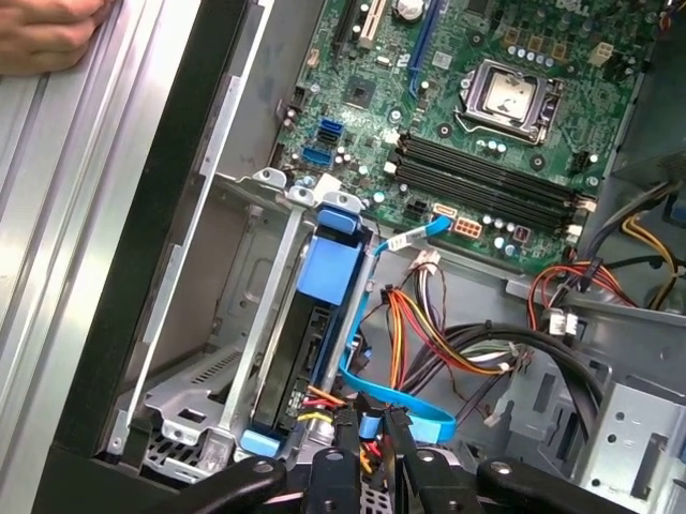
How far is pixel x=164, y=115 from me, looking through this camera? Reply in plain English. 17.8 cm.
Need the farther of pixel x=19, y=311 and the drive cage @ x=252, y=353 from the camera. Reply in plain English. Pixel x=19, y=311 is further away.
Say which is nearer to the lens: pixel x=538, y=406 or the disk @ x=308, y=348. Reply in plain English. The disk @ x=308, y=348 sits closer.
